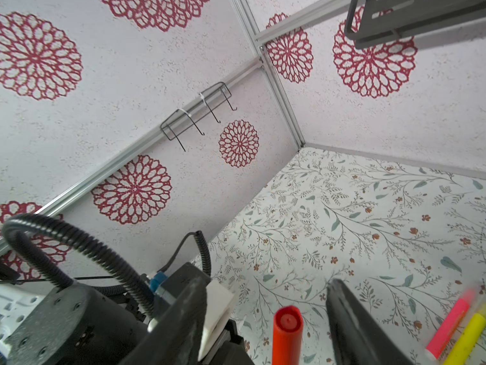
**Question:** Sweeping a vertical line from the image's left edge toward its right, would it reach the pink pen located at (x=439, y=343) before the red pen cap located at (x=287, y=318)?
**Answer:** no

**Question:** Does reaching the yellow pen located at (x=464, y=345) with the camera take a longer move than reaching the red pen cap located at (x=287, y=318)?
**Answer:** yes

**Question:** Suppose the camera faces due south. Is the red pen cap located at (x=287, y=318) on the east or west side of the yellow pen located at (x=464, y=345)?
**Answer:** east

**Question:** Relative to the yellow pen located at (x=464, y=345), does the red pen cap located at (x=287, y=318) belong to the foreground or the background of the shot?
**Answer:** the foreground

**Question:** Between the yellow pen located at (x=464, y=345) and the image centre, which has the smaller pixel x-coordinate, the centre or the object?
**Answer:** the centre

